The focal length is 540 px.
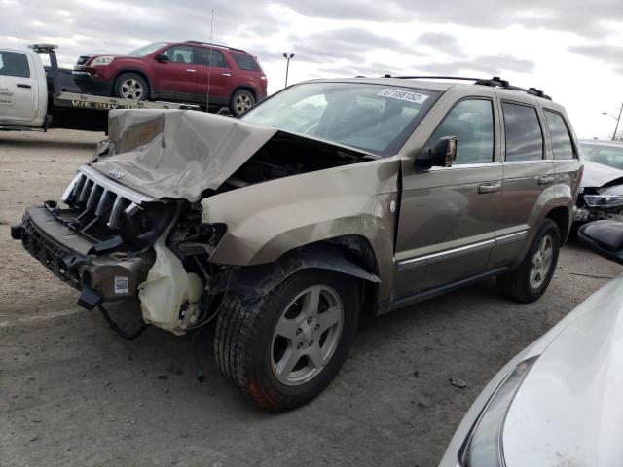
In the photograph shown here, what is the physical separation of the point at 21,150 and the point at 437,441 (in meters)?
11.2

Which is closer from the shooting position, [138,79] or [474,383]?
[474,383]

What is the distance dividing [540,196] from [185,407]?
344 cm

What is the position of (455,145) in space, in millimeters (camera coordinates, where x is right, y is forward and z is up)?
(856, 3230, 525)

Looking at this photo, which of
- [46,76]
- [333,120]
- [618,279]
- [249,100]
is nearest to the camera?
[618,279]

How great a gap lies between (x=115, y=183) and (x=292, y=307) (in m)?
1.29

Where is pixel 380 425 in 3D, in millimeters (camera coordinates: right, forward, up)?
(367, 2898, -1028)

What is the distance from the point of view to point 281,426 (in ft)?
9.22

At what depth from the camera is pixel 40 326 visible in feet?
11.6

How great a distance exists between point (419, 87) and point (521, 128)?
1.19 meters

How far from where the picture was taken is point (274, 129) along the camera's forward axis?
299 cm

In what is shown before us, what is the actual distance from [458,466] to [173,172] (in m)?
2.18

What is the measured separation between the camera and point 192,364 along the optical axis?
3.29 metres

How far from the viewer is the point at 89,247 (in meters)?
2.83

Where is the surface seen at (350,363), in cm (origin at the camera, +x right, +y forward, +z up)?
(26, 353, -85)

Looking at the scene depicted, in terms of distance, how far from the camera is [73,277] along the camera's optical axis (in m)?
2.76

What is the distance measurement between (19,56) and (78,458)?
10.8 metres

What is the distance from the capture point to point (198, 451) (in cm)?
253

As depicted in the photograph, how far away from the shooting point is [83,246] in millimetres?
2850

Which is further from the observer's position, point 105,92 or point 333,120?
point 105,92

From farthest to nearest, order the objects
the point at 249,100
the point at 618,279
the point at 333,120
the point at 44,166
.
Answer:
the point at 249,100
the point at 44,166
the point at 333,120
the point at 618,279

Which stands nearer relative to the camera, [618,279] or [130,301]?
[618,279]

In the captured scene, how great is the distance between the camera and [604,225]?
247cm
